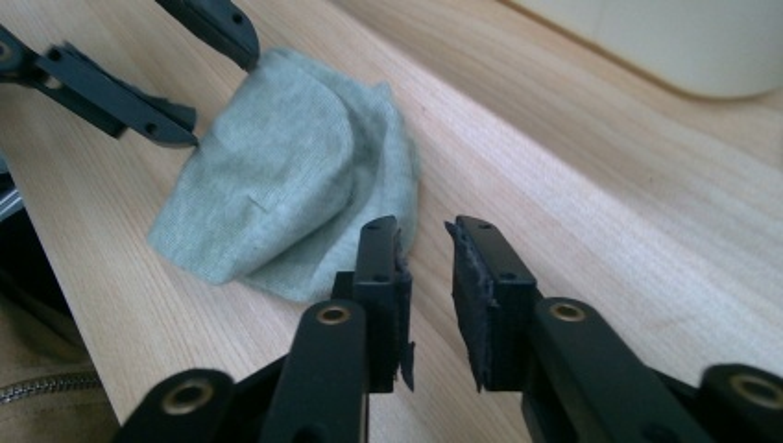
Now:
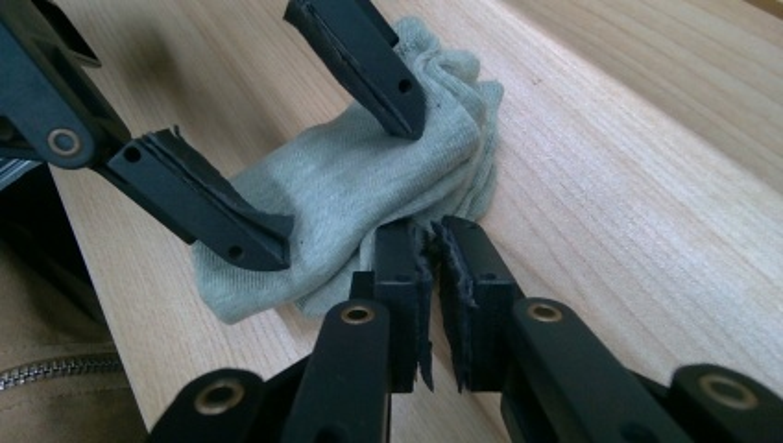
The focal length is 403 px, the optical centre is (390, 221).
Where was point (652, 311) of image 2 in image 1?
hidden
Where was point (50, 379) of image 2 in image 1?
[34, 396]
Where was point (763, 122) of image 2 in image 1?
[584, 130]
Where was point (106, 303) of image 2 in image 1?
[81, 320]
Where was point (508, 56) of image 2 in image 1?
[401, 91]
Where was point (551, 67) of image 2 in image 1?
[433, 98]
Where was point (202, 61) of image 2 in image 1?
hidden
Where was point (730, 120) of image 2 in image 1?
[562, 130]
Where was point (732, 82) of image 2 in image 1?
[563, 101]
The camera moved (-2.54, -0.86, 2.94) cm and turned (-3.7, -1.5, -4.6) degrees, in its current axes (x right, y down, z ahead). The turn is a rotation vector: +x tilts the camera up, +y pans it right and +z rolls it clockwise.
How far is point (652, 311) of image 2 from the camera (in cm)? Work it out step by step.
Match in image 1: hidden, so can't triangulate
Estimated depth ≈ 9.9 cm
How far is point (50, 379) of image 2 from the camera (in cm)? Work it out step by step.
Match in image 1: (34, 396)
Lens distortion: small
With the camera's turn undone = (34, 396) rotated by (3.7, 1.5, 4.6) degrees = (49, 335)
Disparity in y = 335 − 379 = -44 px
Pixels from centre = 335 − 221 = 114 px
Depth = (focal length × move down − pixels from centre × move ahead) ÷ disparity = (403 × (-0.86) − 114 × 2.94) ÷ (-44) = (-346.58 − 335.16) ÷ (-44) = -681.74 ÷ (-44) = 15.5 cm
